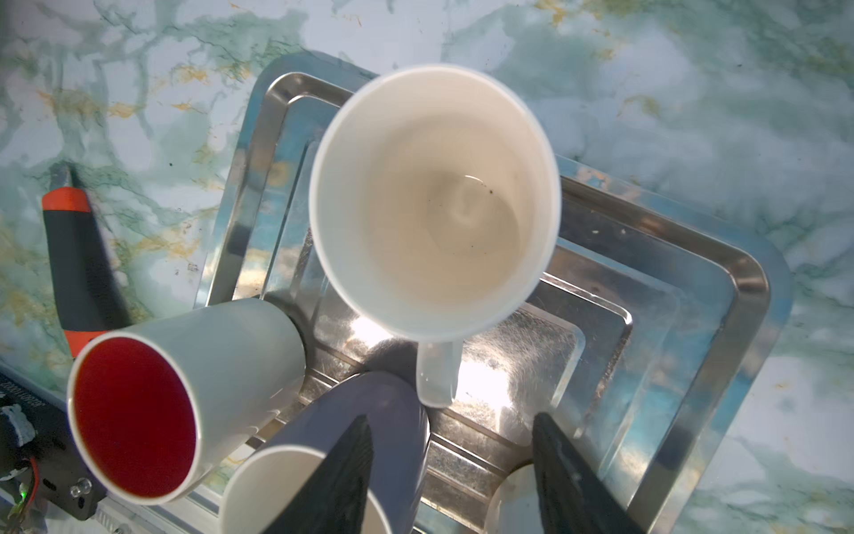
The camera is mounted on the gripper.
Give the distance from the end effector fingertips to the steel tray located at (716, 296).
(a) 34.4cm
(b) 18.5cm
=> b
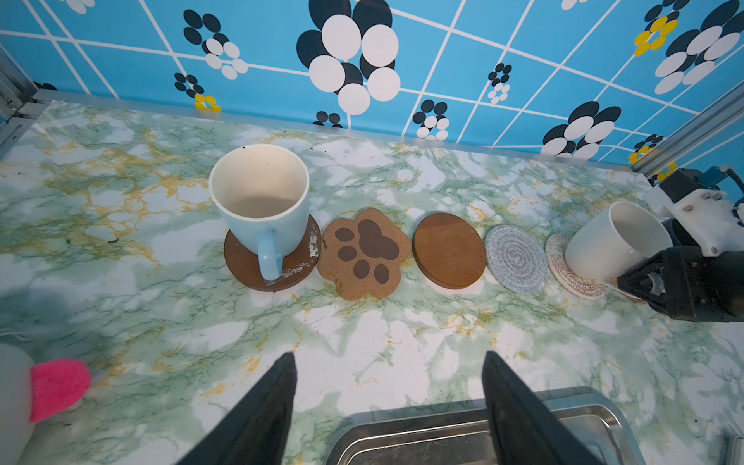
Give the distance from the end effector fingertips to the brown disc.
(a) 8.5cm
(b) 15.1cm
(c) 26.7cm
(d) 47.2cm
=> c
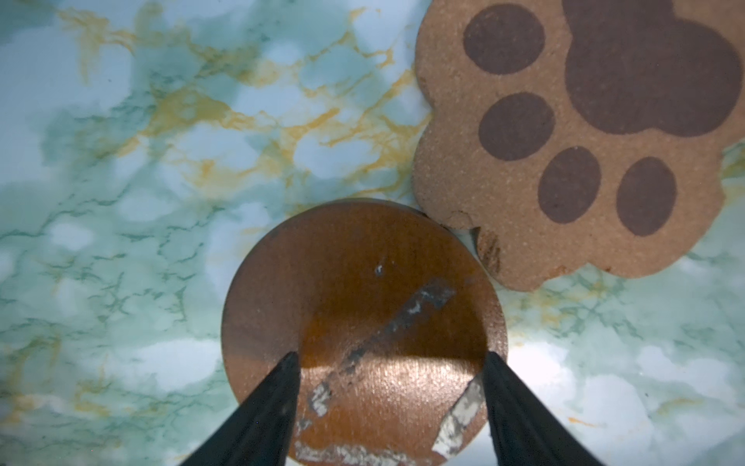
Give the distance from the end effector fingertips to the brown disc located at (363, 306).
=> 2.2cm.
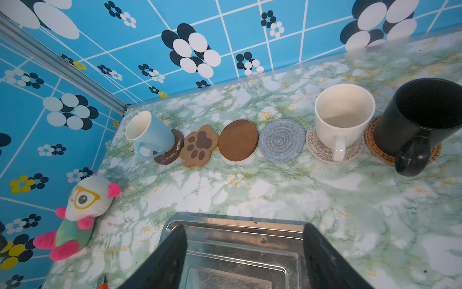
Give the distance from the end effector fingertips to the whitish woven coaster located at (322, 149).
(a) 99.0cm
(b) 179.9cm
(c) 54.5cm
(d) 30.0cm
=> d
